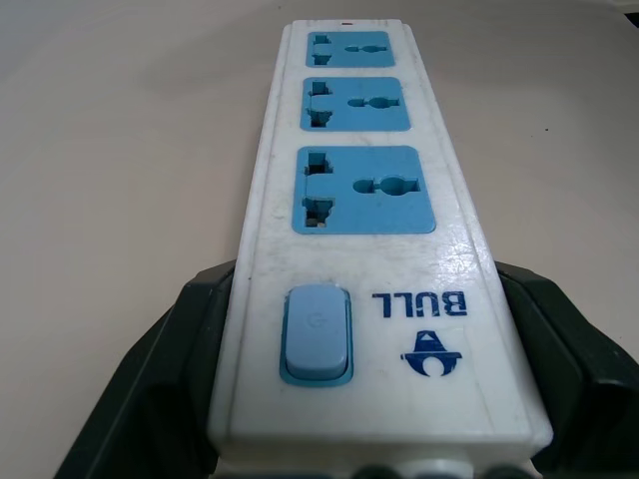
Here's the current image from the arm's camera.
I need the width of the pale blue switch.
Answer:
1.3 cm
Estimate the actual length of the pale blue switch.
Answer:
1.8 cm
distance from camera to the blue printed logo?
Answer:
7.0 cm
